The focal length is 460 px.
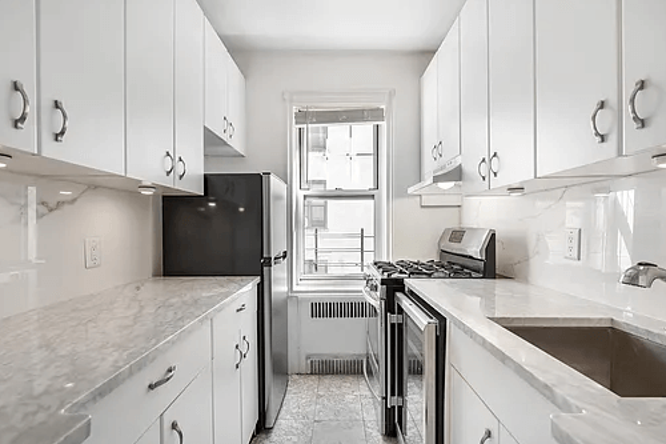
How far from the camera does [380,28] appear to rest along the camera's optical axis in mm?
3154

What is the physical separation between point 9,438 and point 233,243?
200 cm

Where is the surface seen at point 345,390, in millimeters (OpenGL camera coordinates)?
(90, -1194, -3224)

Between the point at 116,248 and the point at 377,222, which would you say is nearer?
the point at 116,248

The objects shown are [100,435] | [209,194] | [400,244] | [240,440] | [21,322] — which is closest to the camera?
[100,435]

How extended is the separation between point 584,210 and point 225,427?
5.49 feet

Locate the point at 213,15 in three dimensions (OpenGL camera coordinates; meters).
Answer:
(-0.76, 1.32, -2.96)

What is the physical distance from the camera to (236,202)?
2.61 meters

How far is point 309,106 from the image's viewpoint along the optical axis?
3.64 meters

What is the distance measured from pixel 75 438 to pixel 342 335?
298cm

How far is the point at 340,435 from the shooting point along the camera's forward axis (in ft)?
8.32

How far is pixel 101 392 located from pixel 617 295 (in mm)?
1600

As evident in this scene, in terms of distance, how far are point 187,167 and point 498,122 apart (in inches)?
55.7

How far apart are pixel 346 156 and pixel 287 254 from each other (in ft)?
3.31

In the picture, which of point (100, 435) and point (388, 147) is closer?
point (100, 435)

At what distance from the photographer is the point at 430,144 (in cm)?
317

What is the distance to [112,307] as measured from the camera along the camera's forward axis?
160 cm

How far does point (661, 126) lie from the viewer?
3.12 ft

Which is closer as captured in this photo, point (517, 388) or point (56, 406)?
point (56, 406)

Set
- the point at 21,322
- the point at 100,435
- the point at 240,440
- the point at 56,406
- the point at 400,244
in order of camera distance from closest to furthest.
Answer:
the point at 56,406, the point at 100,435, the point at 21,322, the point at 240,440, the point at 400,244

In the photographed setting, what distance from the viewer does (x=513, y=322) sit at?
1.44 metres

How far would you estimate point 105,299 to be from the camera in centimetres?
176

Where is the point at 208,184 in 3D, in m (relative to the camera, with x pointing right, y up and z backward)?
(-0.71, 0.21, -2.63)
